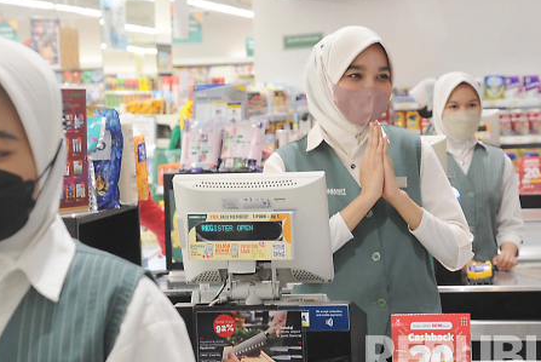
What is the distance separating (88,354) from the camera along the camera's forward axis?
1185 mm

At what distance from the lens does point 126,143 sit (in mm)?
2782

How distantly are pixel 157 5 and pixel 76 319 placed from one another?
31.1ft

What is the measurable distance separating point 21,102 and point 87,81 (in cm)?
1672

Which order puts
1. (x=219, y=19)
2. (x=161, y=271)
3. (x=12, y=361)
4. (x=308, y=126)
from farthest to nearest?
(x=219, y=19), (x=308, y=126), (x=161, y=271), (x=12, y=361)

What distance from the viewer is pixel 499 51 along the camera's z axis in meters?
8.99

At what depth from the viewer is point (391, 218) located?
8.36ft

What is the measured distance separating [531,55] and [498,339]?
5750 millimetres

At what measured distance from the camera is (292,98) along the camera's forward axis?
28.8 feet

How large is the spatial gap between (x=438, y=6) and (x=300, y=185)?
7.45 meters

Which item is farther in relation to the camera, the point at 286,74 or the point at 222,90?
the point at 286,74

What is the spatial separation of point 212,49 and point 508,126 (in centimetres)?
1658

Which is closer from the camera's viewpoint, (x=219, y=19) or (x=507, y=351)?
(x=507, y=351)

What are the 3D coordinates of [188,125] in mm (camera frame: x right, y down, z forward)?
(-369, -250, 3915)

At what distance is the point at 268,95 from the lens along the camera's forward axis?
7.71 metres

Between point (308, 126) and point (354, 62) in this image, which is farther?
point (308, 126)

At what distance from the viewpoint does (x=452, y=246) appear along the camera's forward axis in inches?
98.3

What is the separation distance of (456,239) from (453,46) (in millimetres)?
6941

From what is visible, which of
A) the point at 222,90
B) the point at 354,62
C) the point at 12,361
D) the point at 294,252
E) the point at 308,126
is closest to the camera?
the point at 12,361

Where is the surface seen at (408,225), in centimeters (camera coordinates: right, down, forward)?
(40, 13, 253)

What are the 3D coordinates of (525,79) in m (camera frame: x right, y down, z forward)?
(2.58, -1.03, 8.71)

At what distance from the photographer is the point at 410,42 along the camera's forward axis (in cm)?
920

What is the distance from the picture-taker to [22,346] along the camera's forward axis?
1.20 m
